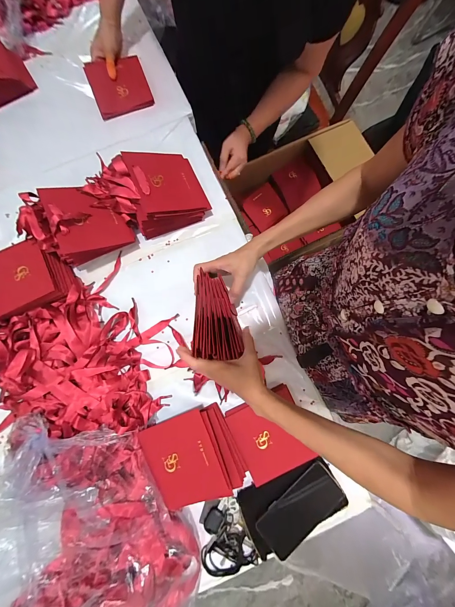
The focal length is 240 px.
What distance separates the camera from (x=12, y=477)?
1.347 feet

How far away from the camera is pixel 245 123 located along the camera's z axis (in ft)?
2.129

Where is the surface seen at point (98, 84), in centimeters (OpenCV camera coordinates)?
(-33.9, -57.5, 64.0)

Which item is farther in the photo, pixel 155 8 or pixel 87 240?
pixel 155 8

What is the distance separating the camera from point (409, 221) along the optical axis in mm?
203

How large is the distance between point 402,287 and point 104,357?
522mm

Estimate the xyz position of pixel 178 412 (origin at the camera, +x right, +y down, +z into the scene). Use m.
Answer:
(-0.105, 0.232, 0.518)

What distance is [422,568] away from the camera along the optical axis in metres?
1.128

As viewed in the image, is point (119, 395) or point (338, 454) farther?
point (119, 395)

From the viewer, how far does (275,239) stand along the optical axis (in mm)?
449

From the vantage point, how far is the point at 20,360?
1.536 feet

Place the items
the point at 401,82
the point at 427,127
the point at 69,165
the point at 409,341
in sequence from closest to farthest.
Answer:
1. the point at 409,341
2. the point at 427,127
3. the point at 69,165
4. the point at 401,82

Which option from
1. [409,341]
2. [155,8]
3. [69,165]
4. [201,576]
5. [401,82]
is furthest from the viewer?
[401,82]

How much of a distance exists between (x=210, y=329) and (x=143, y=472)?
0.935ft

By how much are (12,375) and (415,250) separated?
2.096 ft

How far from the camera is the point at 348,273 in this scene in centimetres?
27.6

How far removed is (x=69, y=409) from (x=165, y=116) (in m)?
0.742

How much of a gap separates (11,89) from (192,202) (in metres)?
0.612

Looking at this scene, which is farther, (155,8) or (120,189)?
(155,8)

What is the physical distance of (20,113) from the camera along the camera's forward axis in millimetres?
653

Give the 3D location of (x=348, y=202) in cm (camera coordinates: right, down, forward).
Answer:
(20.7, -17.2, 41.5)

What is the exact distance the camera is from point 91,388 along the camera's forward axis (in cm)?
48.4

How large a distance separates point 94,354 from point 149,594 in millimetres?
417
